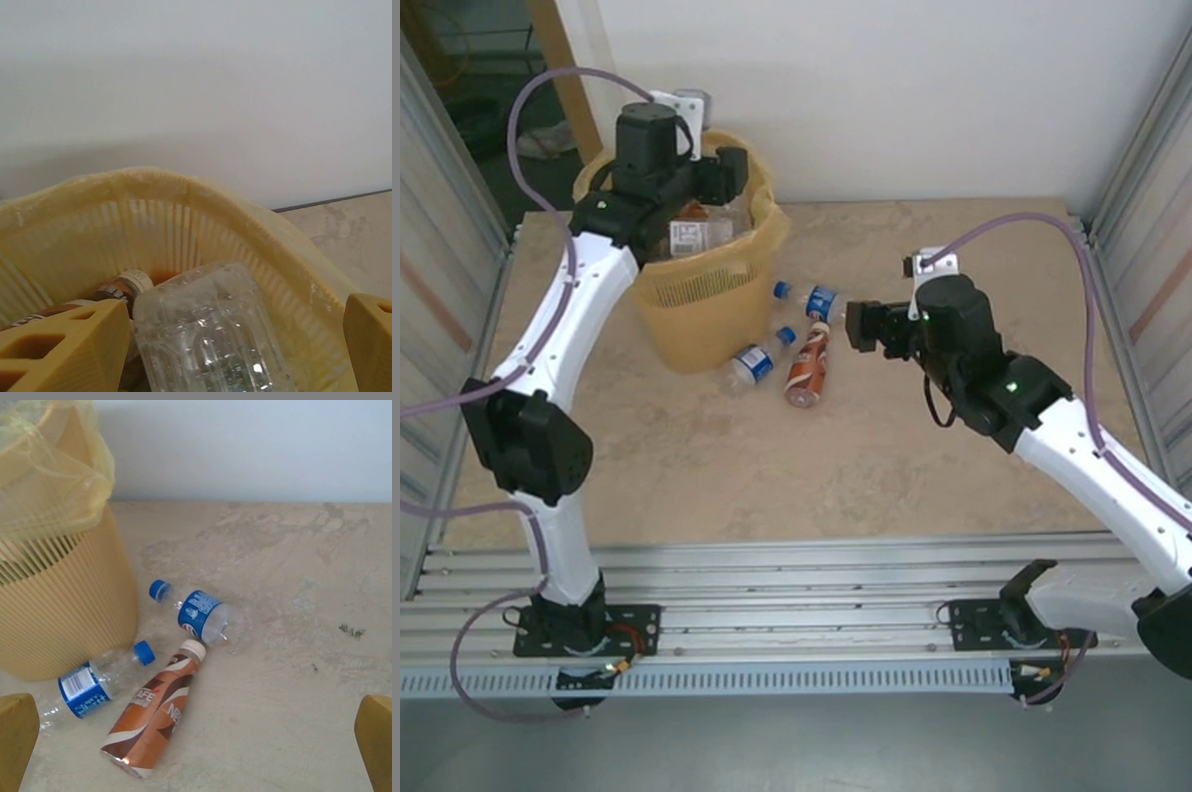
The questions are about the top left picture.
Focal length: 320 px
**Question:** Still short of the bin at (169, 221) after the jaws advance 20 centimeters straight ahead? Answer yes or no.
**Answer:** no

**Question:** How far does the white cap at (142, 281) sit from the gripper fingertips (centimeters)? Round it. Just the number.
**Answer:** 17

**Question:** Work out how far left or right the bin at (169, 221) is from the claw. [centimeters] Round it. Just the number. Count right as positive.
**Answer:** -4

